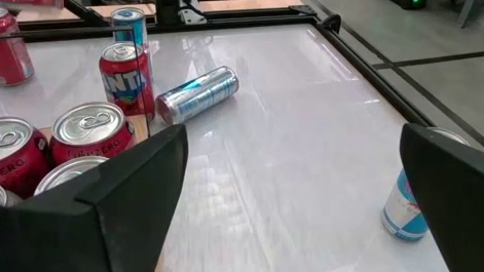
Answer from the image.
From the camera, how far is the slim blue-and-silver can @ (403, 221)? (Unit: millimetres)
374 mm
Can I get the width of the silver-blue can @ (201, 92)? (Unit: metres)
0.048 m
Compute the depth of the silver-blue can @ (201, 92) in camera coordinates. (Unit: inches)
20.4 in
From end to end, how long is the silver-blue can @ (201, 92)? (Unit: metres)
0.141 m
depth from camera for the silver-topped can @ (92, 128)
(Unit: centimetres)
26.9 cm
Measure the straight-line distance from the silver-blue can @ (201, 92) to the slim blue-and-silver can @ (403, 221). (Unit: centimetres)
32.4 cm
